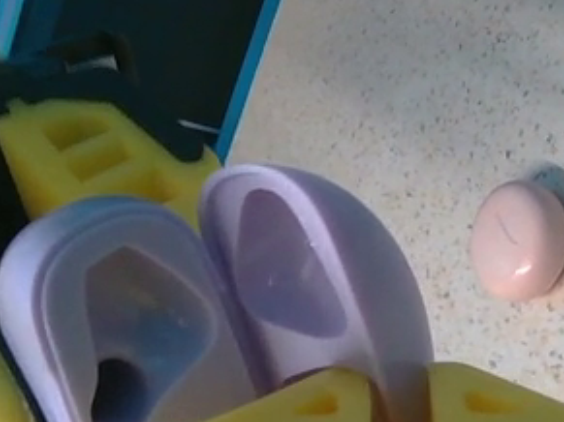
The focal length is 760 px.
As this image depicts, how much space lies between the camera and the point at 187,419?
0.095 m

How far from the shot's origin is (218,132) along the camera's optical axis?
78.9 cm

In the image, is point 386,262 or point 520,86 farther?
point 520,86

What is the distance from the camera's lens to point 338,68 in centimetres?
52.7

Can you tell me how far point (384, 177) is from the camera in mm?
438

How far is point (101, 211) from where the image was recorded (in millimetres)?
90

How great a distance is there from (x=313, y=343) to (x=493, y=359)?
0.254 m

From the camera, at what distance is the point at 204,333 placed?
0.096 m

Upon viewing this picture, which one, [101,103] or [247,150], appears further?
[247,150]

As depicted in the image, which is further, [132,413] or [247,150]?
[247,150]

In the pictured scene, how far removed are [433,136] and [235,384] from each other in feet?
1.045

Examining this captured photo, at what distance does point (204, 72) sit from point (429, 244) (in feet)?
1.427

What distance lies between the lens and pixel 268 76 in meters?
0.658

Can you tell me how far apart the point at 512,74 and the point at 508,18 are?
32 millimetres

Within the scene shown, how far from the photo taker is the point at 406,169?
41.9 centimetres

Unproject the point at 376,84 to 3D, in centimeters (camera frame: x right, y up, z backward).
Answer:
(5.9, 7.9, -46.7)

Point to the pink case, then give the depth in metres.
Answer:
(522, 239), 0.292 metres

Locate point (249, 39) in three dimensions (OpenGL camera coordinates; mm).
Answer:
(-33, 172, -760)
